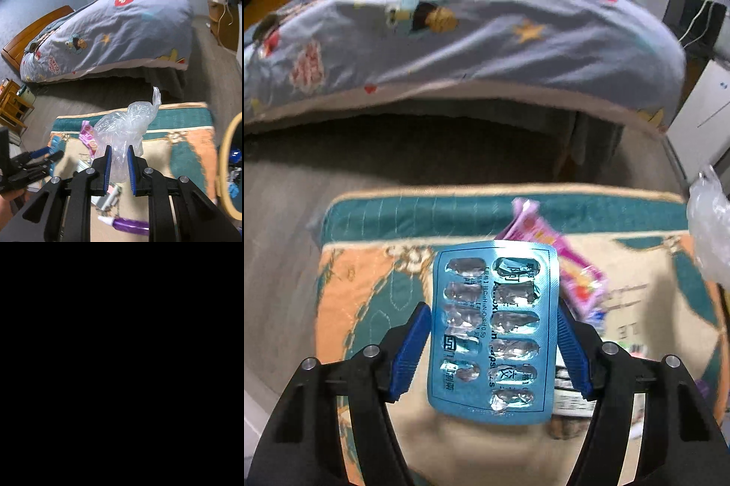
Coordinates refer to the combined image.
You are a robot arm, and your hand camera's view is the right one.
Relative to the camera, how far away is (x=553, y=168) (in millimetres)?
593

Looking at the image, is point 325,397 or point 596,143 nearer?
point 325,397

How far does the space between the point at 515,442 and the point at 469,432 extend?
0.131ft

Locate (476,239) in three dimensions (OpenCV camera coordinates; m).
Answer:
(-0.010, -0.003, 0.217)

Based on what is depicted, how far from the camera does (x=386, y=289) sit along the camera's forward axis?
189 millimetres

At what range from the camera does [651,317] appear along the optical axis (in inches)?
7.74

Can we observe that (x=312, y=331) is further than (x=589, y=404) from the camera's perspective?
Yes

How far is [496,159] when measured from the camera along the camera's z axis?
59.2 centimetres

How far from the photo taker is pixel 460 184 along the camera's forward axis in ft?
1.785

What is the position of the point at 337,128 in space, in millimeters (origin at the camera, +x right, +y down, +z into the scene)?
(-539, -414, 622)

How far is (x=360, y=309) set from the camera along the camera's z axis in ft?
0.580

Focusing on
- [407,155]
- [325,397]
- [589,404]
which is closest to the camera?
[325,397]

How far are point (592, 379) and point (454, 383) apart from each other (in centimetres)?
7.4

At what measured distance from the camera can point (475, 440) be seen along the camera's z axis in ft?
0.448

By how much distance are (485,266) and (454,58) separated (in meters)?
0.375

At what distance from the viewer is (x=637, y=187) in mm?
626

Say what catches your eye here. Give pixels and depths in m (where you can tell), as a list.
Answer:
- blue pill sheet (493, 333): 0.108 m
- bed (436, 56): 0.299 m
- rug (368, 284): 0.188 m
- pink wrapper (551, 243)

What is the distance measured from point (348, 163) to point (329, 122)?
32.4 cm
